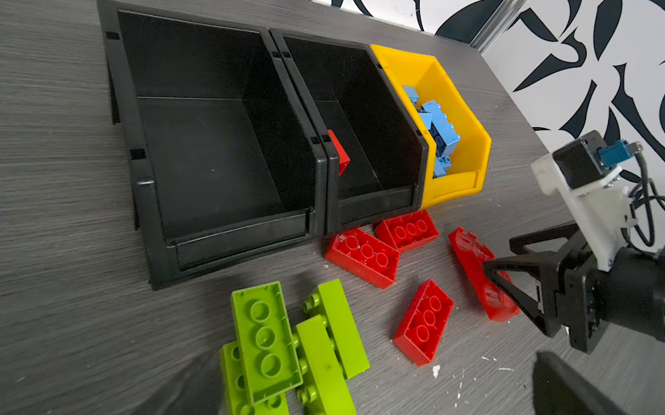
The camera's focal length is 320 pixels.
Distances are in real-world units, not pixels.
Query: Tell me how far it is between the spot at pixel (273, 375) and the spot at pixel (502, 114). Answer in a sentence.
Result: Measured in 3D, the distance from the spot at pixel (273, 375) to the spot at pixel (502, 114) is 25.0 in.
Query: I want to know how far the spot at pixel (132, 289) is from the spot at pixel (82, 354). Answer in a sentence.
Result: Measured in 3D, the distance from the spot at pixel (132, 289) to the spot at pixel (82, 354) is 1.6 in.
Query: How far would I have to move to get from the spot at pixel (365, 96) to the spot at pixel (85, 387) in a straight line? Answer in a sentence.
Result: The estimated distance from the spot at pixel (85, 387) to the spot at pixel (365, 96) is 12.6 in.
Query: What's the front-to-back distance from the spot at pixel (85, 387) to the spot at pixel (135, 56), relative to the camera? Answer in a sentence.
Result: The spot at pixel (135, 56) is farther from the camera than the spot at pixel (85, 387) by 2.8 in.
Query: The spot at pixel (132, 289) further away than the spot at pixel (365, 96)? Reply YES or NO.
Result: NO
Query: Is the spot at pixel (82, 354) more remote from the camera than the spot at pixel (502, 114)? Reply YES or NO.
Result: NO
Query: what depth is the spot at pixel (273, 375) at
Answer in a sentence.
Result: From where the picture was taken, the spot at pixel (273, 375) is about 8.4 in away.
